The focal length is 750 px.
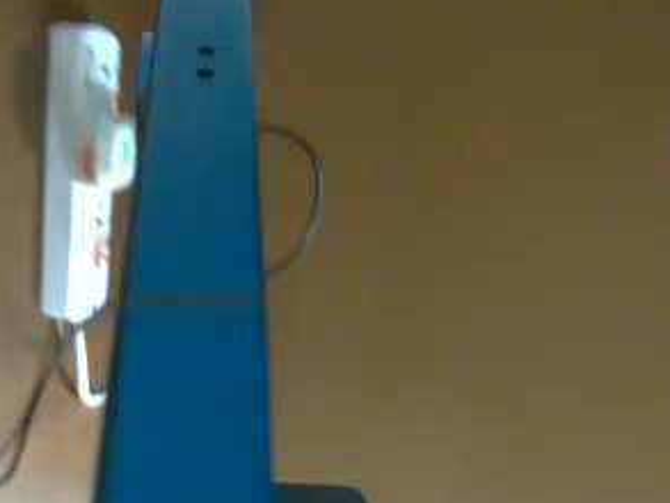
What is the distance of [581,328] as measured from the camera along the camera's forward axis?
32.38 inches

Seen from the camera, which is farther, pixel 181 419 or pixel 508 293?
pixel 508 293

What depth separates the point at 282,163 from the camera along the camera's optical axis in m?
0.882

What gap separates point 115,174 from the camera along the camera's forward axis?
0.488 meters

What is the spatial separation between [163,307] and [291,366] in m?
0.843

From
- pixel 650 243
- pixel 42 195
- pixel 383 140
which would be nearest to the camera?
pixel 42 195

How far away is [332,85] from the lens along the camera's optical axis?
85.6 centimetres

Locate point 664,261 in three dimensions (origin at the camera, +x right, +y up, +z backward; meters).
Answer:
(0.321, -0.011, -0.795)

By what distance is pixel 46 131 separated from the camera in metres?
0.494

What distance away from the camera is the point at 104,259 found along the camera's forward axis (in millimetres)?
551

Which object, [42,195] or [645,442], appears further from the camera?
[645,442]

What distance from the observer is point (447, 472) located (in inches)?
34.69

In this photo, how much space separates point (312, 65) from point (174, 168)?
0.785m

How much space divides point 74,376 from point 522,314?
48.3 centimetres

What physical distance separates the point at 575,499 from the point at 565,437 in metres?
0.073

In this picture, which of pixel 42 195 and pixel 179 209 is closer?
pixel 179 209

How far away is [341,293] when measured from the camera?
886 mm

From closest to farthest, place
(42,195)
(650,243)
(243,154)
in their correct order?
(243,154), (42,195), (650,243)

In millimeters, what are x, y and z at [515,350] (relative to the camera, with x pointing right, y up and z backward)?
(191, -109, -842)

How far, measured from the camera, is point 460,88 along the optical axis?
818mm

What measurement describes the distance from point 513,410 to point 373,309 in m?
0.187

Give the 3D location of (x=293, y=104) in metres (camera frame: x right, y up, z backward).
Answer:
(-0.051, 0.170, -0.872)
